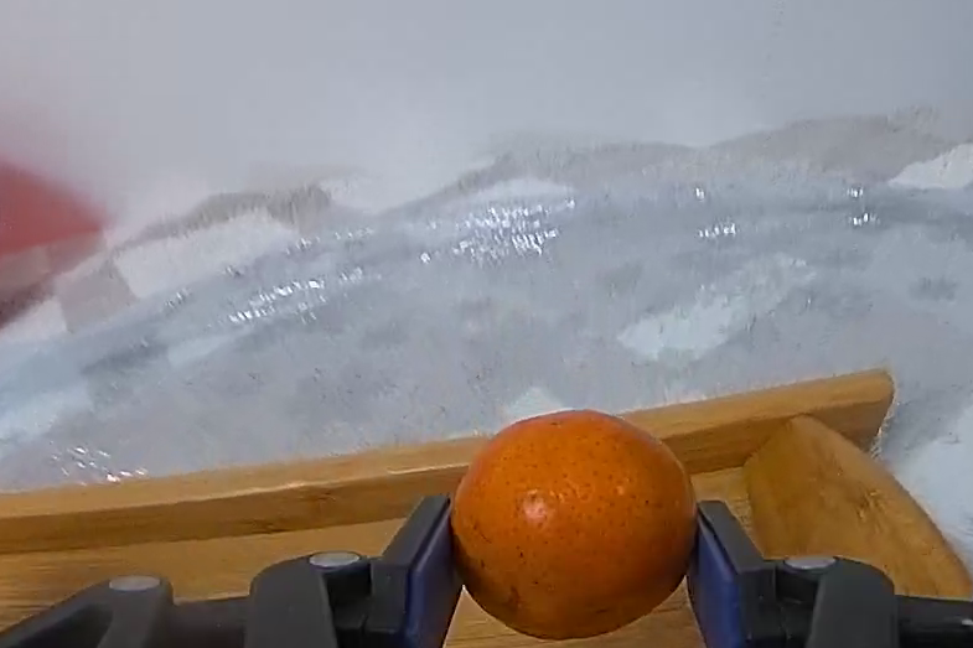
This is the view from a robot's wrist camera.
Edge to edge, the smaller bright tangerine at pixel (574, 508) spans 1.4 inches.
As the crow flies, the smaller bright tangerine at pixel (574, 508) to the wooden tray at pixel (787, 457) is 4.8 inches.
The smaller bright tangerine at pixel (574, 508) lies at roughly 4.8 inches from the camera.
